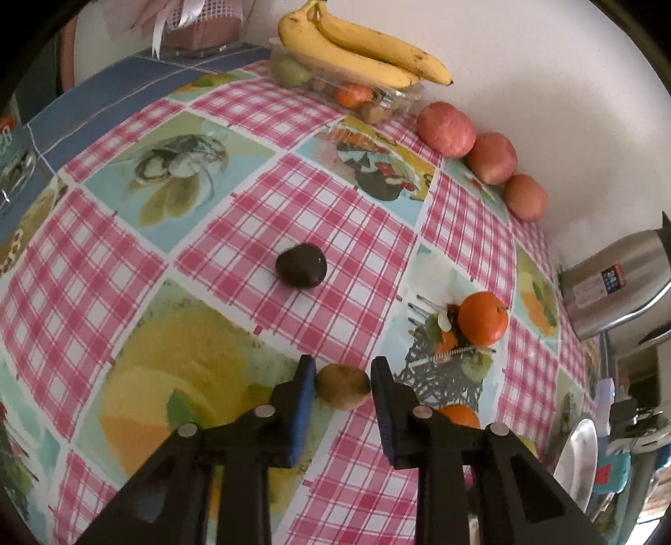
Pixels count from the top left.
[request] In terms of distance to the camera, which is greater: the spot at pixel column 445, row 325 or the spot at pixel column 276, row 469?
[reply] spot at pixel column 445, row 325
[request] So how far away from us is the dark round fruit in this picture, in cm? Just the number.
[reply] 13.0
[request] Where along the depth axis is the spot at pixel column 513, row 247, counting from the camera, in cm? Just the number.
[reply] 25.6
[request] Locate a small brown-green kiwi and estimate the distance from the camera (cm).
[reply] column 343, row 386, 11.4 centimeters
